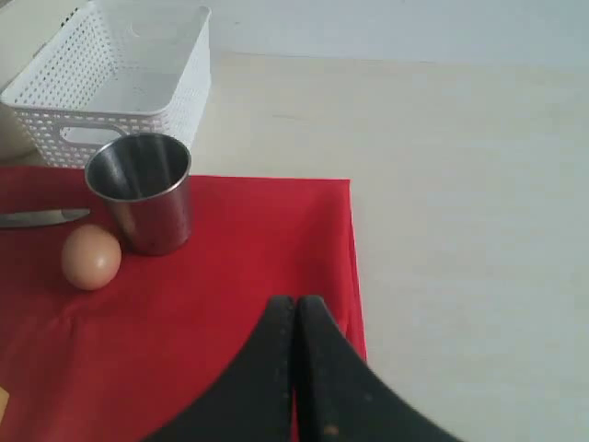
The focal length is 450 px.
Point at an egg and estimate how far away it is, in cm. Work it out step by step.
Pixel: (90, 259)
Edges: (75, 285), (106, 230)
Apparent span = √((106 − 75)² + (285 − 230)²) = 63 px
Actual span ≈ 4.6 cm
Depth = focal length × actual span ÷ apparent span = 450 × 4.6 ÷ 63 = 32.9 cm
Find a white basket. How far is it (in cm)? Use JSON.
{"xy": [115, 75], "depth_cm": 57.1}
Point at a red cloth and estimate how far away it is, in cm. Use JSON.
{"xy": [231, 267], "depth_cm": 37.4}
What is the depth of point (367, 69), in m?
0.602
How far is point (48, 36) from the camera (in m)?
0.454
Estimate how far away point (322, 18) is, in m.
0.582
